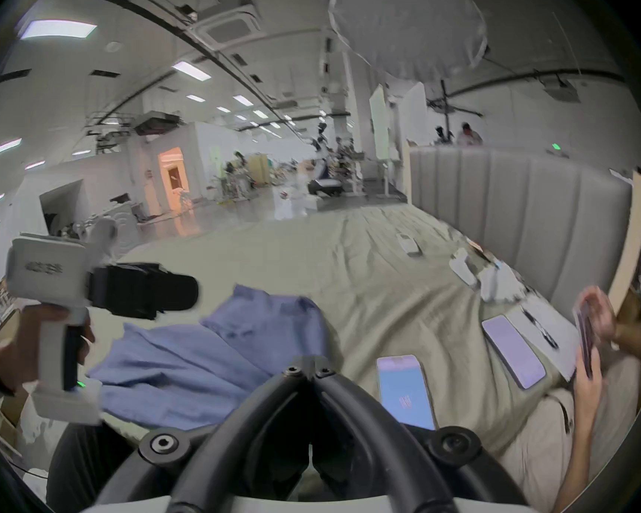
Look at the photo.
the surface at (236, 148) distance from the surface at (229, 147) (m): 0.25
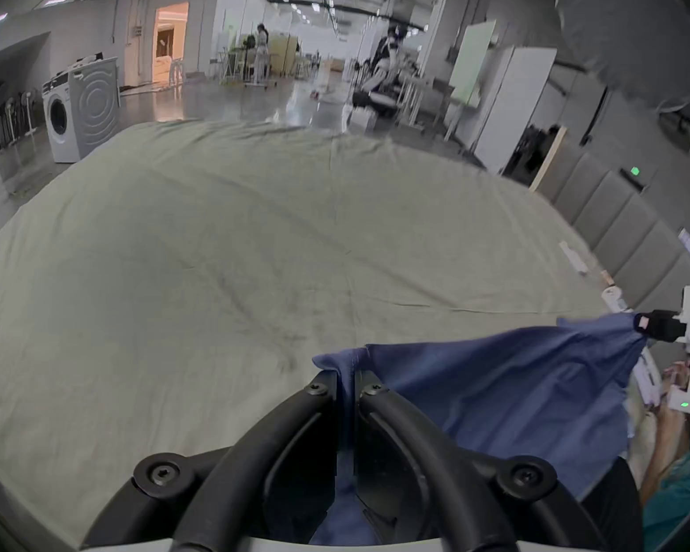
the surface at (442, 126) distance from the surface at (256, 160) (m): 4.87
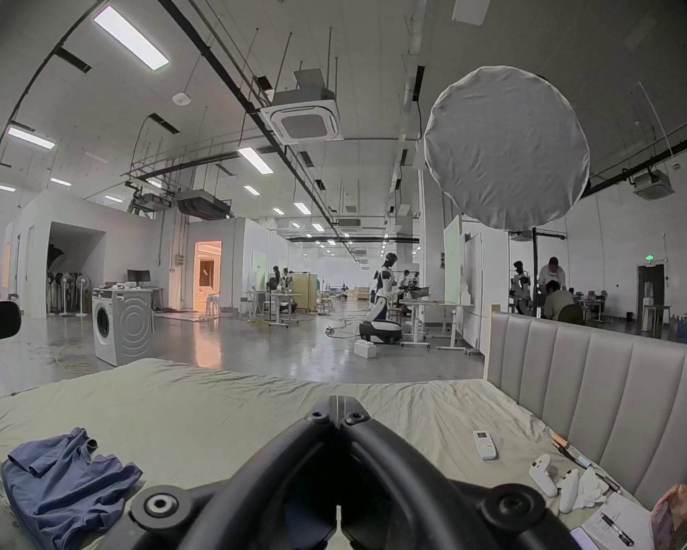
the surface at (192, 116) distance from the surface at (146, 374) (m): 6.68
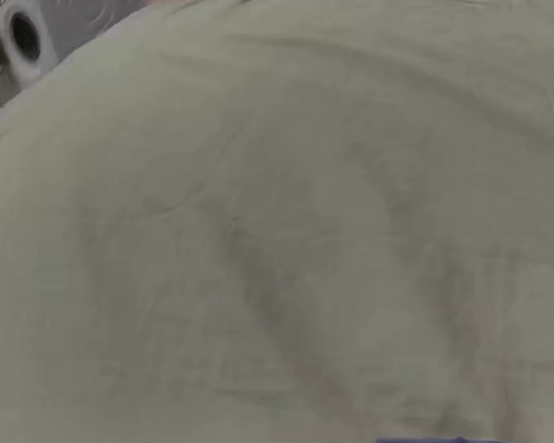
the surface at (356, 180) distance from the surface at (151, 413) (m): 0.13
